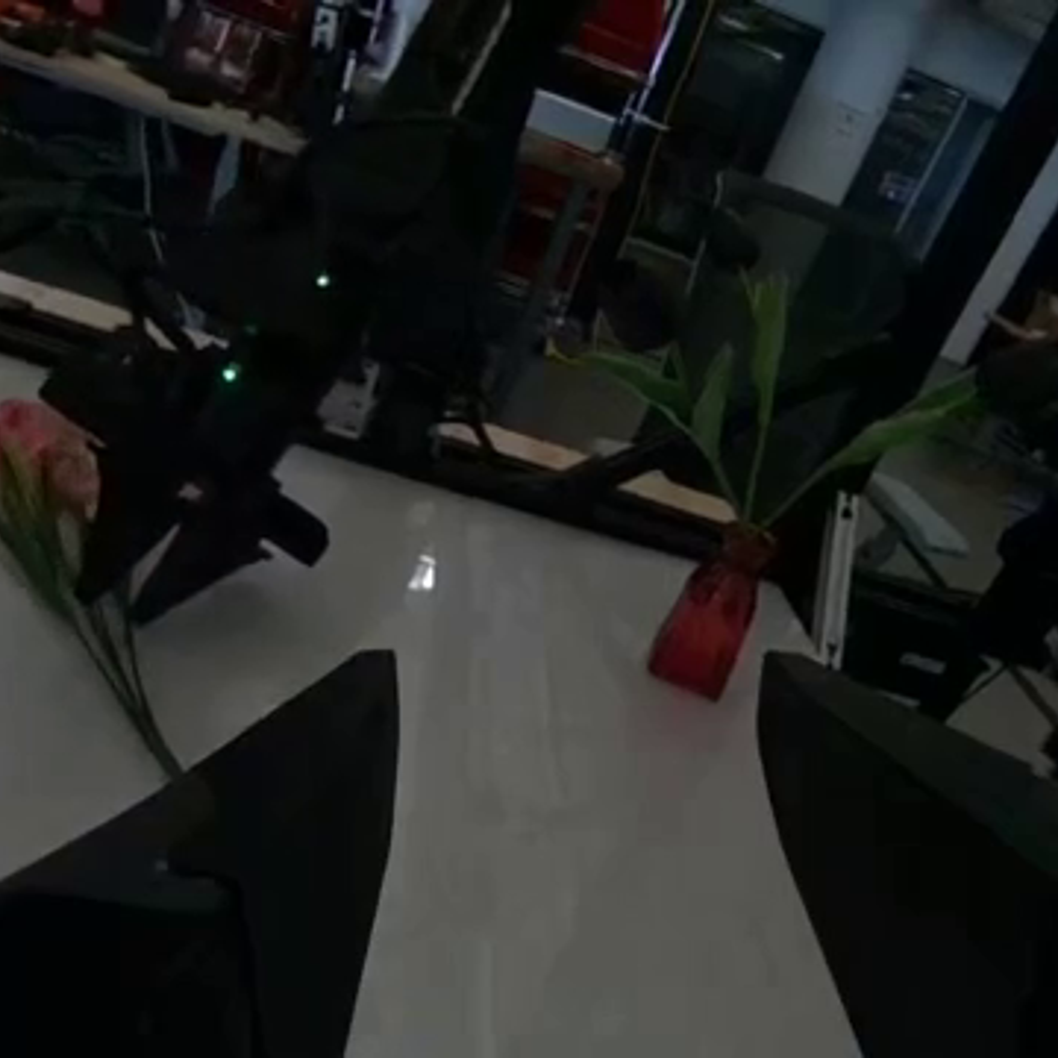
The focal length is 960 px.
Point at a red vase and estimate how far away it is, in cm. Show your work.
Location: (709, 621)
Edge pixels: (679, 687), (758, 529)
Span in pixels = sqrt((758 - 679)**2 + (687 - 529)**2) = 177 px
Physical span ~ 11.6 cm
Distance from the camera = focal length * physical span / span in pixels = 960 * 11.6 / 177 = 62.9 cm
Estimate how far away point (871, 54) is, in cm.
438.8
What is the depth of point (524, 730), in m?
0.542
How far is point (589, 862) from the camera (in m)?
0.468
